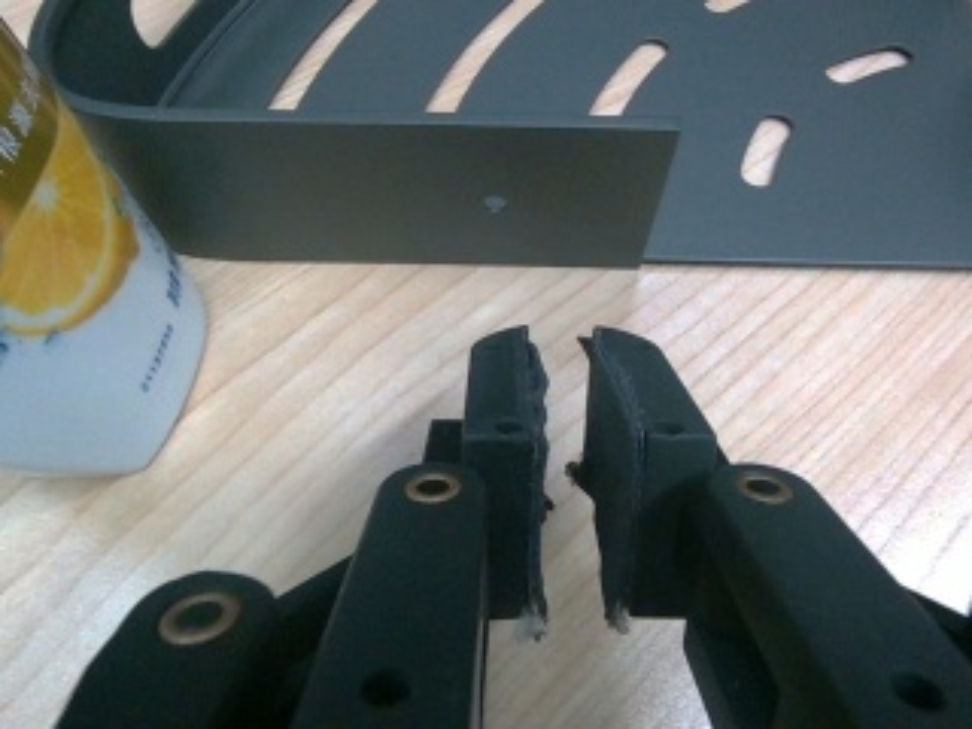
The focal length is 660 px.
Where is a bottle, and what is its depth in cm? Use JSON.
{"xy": [31, 317], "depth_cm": 9.1}
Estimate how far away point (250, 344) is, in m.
0.140
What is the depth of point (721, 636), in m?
0.070
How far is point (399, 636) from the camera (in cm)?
5.2
